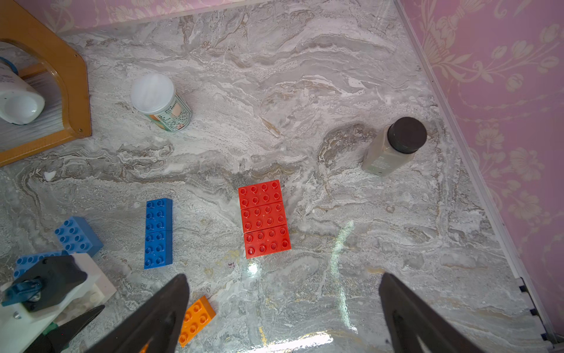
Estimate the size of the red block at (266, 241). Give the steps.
Actual span ≈ 6.3 cm
Edges: (245, 246), (288, 237)
Span in pixels = √((288 − 245)² + (246 − 237)²) = 44 px
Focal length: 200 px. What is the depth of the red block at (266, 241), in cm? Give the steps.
Distance from the camera = focal length × actual span ÷ span in pixels = 200 × 6.3 ÷ 44 = 28.6 cm
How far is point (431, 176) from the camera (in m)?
0.340
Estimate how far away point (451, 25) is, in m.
0.397
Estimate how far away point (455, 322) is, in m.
0.280
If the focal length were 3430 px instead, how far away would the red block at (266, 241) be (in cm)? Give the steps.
Distance from the camera = focal length × actual span ÷ span in pixels = 3430 × 6.3 ÷ 44 = 491.1 cm
